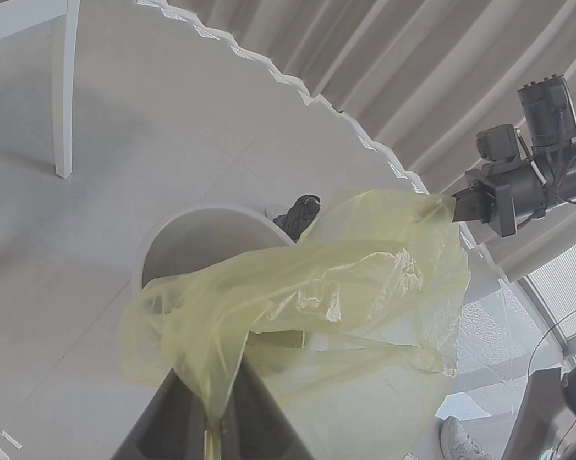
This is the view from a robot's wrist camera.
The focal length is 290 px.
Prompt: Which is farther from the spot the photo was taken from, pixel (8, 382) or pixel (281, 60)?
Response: pixel (281, 60)

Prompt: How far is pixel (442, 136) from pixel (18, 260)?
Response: about 155.5 cm

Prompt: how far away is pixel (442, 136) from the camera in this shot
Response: about 124.7 cm

